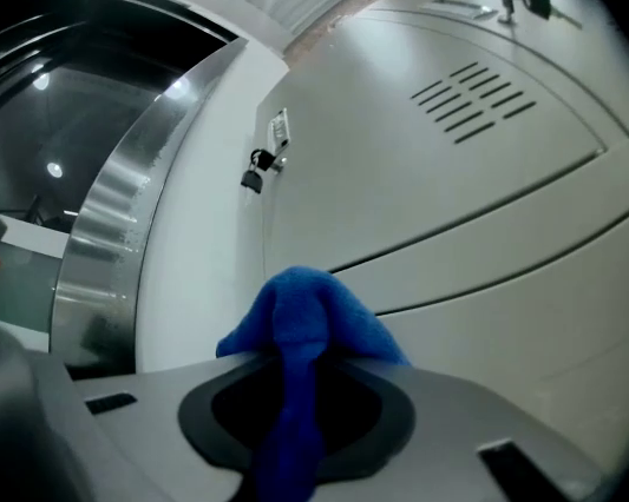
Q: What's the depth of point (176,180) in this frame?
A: 17.4 cm
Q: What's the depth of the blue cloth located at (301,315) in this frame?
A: 9.3 cm
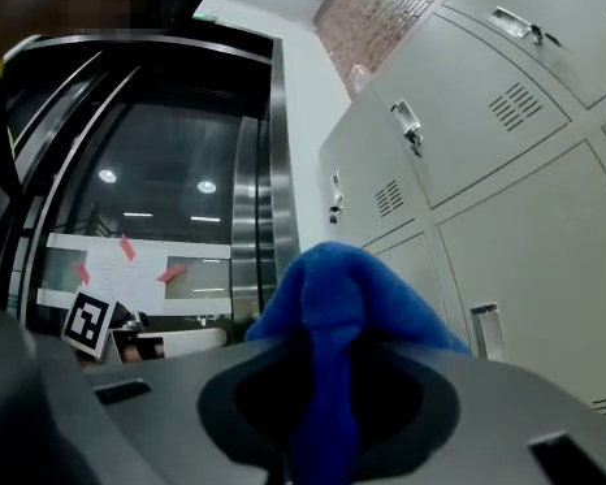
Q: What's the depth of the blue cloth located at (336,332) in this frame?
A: 9.0 cm
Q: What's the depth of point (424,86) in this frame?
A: 28.3 cm
